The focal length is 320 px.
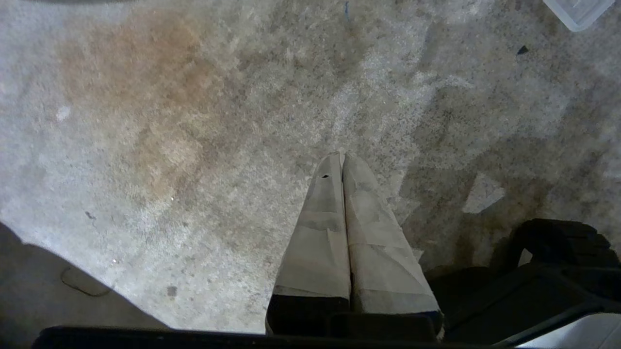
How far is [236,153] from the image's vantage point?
489mm

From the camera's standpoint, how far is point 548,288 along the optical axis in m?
0.292

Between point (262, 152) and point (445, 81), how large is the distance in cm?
28.9

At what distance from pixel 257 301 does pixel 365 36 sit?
18.44 inches

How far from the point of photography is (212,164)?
0.495 metres

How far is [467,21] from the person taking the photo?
424 mm

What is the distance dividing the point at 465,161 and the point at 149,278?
1.868ft

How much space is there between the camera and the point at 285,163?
1.606 feet

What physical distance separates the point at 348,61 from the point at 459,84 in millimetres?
164

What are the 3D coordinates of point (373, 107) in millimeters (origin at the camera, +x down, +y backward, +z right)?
(-109, -461, 94)

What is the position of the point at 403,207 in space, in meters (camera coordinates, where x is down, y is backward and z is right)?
(0.042, -0.500, 0.149)

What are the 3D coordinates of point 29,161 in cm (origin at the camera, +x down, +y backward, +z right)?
(-3.3, -51.2, -46.1)

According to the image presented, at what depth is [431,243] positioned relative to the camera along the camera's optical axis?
0.514 m

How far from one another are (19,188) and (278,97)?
468mm

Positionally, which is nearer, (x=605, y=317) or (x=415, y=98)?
(x=605, y=317)

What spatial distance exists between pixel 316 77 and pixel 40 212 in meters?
0.521

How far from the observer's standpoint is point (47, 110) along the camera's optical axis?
1.598 feet

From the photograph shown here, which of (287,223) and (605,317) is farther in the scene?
(287,223)

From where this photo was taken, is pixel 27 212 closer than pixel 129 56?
No

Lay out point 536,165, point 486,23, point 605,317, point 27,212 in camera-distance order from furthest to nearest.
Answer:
point 27,212
point 536,165
point 486,23
point 605,317

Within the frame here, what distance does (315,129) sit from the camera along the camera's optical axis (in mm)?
474

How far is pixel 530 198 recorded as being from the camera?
1.594 ft

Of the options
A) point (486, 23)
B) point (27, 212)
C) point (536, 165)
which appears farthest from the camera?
point (27, 212)
